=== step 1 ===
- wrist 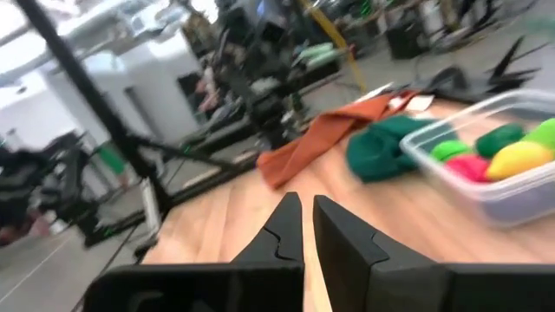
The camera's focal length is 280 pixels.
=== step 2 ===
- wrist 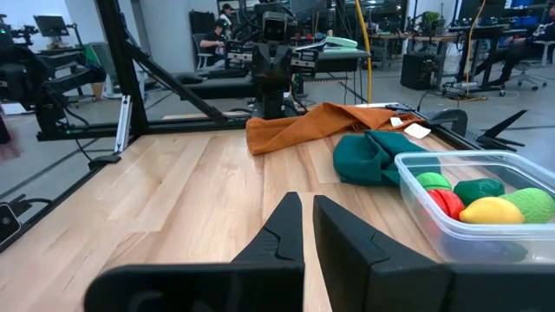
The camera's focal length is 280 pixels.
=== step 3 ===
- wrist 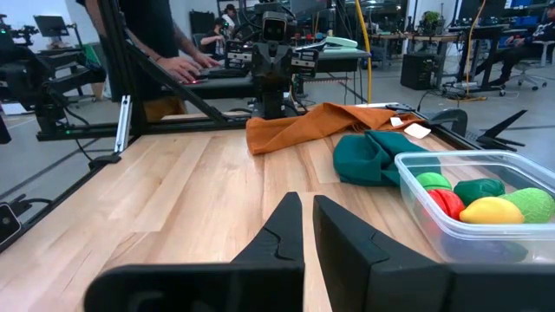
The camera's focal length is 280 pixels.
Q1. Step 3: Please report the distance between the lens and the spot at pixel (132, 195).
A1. 0.47 metres

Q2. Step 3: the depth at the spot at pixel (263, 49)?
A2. 0.54 metres

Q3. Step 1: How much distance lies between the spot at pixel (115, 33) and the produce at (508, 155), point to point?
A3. 5.86 metres

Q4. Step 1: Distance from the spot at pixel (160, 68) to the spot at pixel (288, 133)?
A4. 5.34 metres

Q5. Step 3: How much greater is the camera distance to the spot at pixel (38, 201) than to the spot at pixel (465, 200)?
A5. 0.07 metres

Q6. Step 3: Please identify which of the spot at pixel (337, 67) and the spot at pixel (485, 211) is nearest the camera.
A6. the spot at pixel (485, 211)

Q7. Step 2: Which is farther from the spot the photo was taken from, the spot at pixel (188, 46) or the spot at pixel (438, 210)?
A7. the spot at pixel (188, 46)

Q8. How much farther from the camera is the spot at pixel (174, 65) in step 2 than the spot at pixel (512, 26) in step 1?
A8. 1.79 metres

